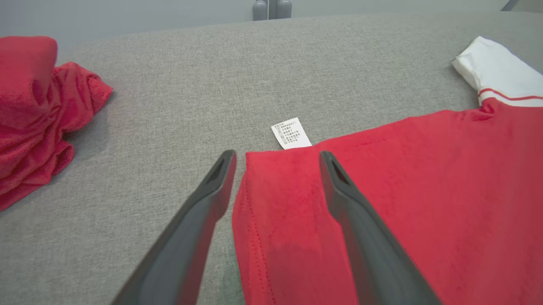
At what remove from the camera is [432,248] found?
13.6cm

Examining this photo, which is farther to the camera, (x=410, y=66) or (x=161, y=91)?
(x=410, y=66)

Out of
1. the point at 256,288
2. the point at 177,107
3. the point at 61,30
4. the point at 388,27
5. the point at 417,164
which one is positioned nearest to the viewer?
the point at 256,288

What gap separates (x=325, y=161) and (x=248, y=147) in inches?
3.50

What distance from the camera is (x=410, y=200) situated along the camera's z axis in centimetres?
15.1

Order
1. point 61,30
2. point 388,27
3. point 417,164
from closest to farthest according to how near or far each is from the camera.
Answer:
1. point 417,164
2. point 388,27
3. point 61,30

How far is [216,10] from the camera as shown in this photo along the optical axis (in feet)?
1.744

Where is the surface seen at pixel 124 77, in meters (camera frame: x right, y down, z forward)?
(-0.152, -0.071, 0.210)

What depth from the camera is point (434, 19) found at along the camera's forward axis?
308 millimetres

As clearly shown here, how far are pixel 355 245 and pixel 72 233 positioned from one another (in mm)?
184

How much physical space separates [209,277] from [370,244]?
0.111 m

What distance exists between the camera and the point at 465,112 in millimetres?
191

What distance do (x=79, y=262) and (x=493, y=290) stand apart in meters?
0.274

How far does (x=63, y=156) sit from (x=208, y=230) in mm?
168

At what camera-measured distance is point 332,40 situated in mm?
255

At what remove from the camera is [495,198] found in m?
0.152

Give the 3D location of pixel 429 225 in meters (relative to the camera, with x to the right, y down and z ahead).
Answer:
(0.112, 0.057, 0.143)

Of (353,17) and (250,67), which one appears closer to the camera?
(250,67)

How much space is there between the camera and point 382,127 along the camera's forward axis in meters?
0.182

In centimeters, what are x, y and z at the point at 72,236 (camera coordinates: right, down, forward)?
(-13.8, 6.3, 13.7)

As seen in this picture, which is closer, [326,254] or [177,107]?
[326,254]

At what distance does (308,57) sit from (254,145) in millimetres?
130

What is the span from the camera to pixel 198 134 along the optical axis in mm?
176
